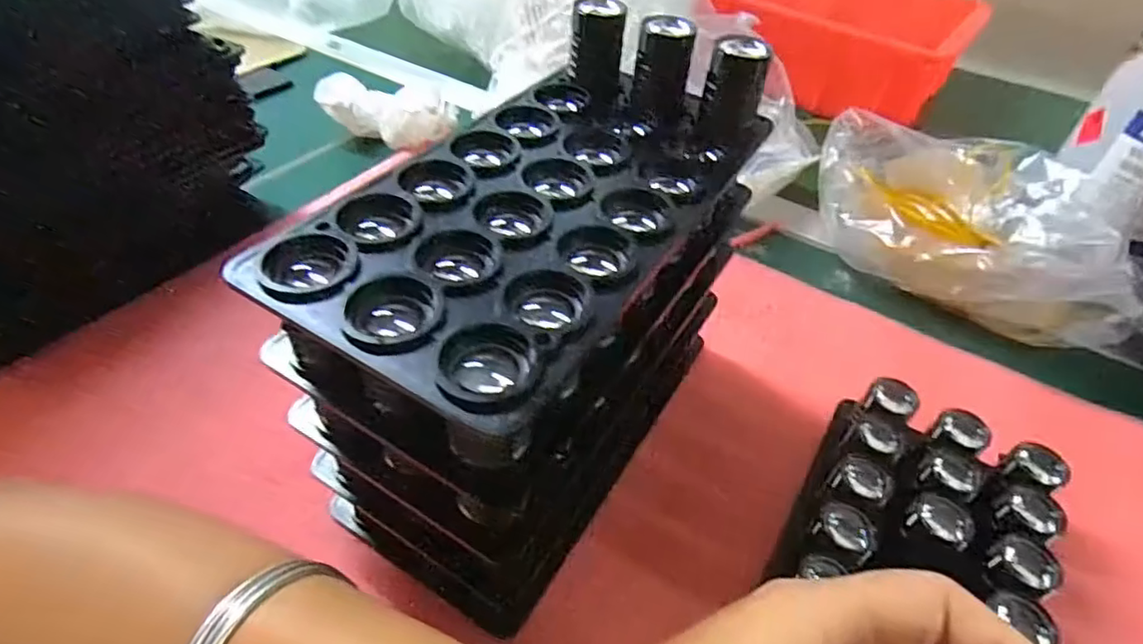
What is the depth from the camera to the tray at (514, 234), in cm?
20.8
